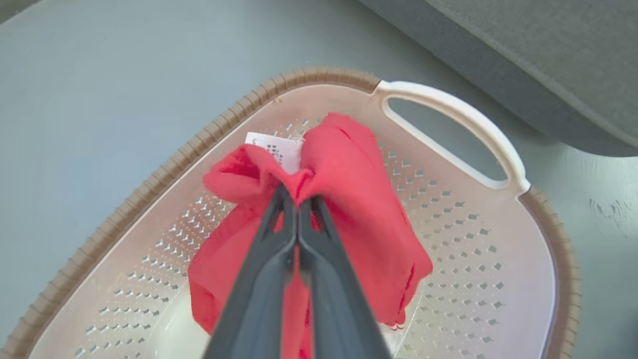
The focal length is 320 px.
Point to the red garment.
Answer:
(355, 224)

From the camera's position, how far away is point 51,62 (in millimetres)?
329

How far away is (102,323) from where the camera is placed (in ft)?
0.562

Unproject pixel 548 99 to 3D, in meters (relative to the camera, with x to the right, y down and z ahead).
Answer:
(0.209, -0.073, 0.308)

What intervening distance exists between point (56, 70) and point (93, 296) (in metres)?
0.310

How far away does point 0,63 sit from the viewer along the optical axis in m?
0.313

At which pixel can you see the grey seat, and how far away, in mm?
(523, 26), 276 mm

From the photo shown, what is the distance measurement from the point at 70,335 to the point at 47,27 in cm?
38.3

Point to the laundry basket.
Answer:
(476,290)

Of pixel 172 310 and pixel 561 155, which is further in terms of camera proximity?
pixel 561 155

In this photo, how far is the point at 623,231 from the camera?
41.0cm

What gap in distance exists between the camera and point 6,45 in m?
0.321

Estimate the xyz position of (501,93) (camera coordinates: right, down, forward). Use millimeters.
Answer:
(182, -87, 337)

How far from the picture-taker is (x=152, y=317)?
0.227 metres

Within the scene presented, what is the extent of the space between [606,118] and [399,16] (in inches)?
8.26

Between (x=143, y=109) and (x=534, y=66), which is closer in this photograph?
(x=534, y=66)

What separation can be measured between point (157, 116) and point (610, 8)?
0.405 m

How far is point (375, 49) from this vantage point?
1.418 ft

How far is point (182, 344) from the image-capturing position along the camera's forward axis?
260 millimetres

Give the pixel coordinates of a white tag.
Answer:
[276, 149]

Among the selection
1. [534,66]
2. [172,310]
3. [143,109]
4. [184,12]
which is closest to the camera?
[172,310]
